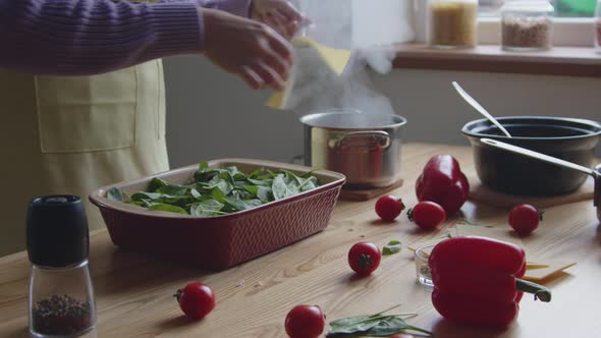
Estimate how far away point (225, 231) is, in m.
1.16
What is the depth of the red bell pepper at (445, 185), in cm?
148.4
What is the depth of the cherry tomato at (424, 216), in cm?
135.4
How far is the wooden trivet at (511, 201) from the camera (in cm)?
152.9
